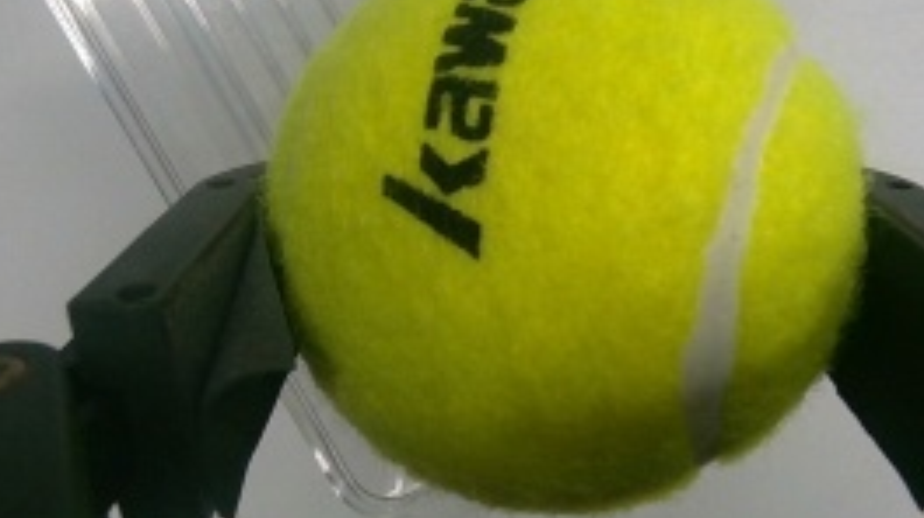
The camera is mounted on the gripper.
* **the tennis ball at column 565, row 169 width estimate:** 6.6 centimeters
* **sensor-to-tennis ball at column 565, row 169 distance:** 7.1 centimeters
